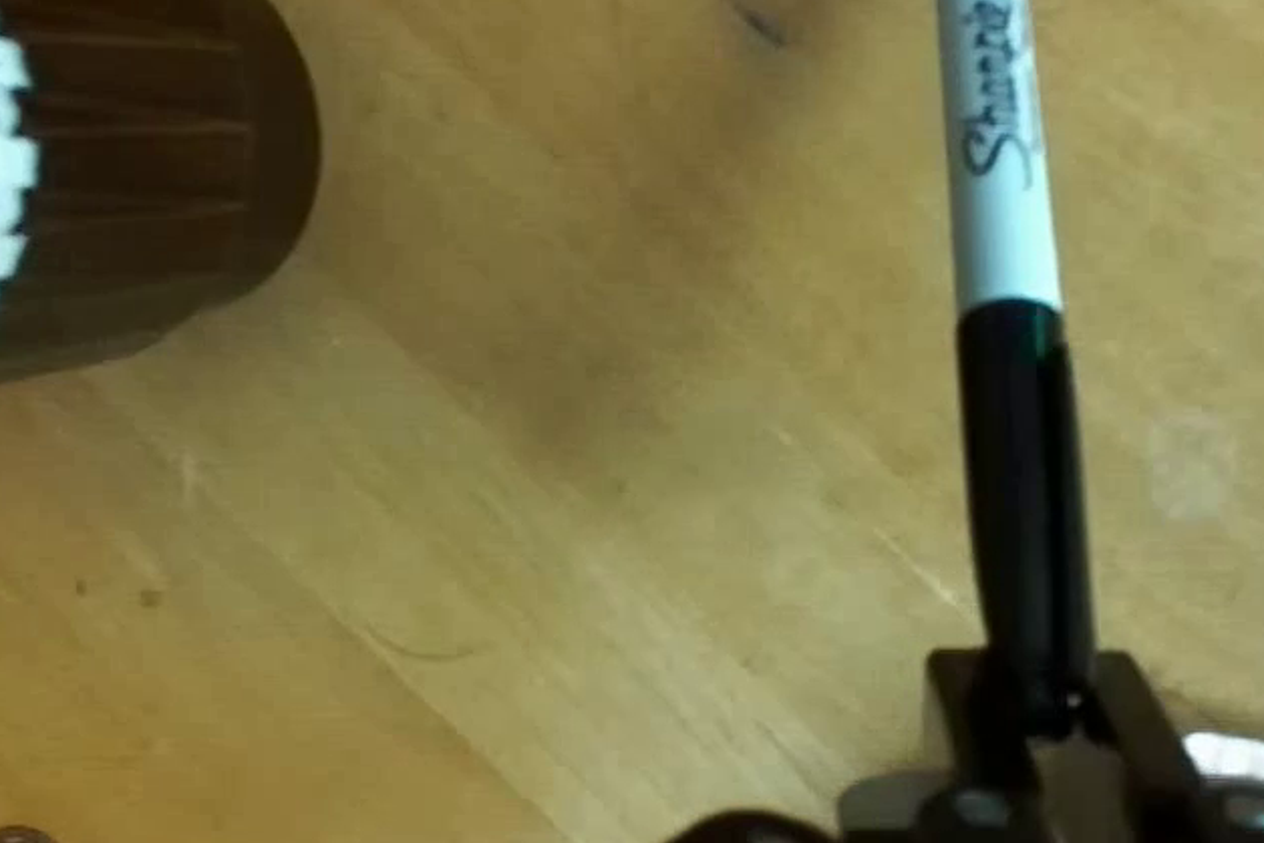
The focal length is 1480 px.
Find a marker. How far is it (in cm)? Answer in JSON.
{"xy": [1019, 391], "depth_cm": 16.0}
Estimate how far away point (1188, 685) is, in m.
0.224
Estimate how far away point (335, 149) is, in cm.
24.2
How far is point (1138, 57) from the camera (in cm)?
20.5
